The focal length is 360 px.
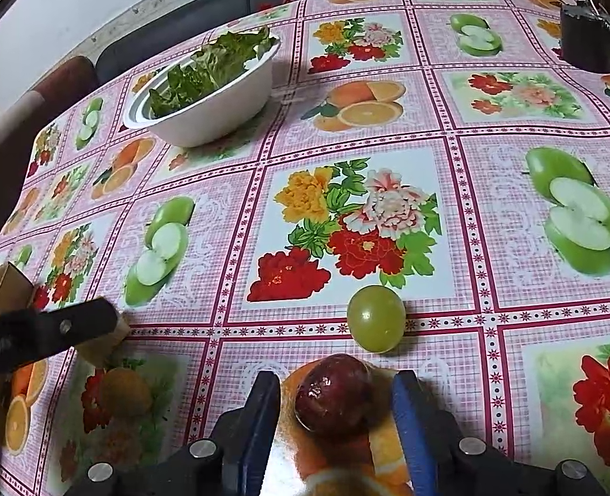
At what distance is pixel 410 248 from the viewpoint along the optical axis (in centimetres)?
15.8

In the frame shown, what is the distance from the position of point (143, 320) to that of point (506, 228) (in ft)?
0.648

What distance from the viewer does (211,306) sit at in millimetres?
175

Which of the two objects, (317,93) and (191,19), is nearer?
(317,93)

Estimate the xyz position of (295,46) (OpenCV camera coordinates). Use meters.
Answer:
(-0.014, -0.218, 0.339)

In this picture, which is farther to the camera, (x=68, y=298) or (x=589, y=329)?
(x=68, y=298)

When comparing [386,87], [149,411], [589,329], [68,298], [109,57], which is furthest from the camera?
[109,57]

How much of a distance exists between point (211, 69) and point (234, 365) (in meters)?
0.226

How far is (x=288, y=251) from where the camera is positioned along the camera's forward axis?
0.181 meters

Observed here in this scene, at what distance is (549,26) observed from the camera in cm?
26.3

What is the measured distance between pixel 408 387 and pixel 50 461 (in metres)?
0.212

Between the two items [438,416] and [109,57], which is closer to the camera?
[438,416]

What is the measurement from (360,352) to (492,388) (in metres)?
0.054

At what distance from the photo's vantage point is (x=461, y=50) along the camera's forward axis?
275mm

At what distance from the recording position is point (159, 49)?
1.236m

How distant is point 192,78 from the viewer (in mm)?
273

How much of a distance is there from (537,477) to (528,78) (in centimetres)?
28.8

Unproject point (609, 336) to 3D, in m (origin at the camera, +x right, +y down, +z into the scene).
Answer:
(0.120, 0.031, 0.098)

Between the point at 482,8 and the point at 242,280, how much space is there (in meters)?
0.384

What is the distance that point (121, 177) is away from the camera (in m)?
0.317

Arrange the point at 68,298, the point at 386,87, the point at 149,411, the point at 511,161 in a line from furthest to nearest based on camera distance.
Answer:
1. the point at 386,87
2. the point at 68,298
3. the point at 511,161
4. the point at 149,411

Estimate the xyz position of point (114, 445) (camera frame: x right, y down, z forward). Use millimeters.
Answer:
(-100, 96, 141)

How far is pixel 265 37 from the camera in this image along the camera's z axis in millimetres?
250
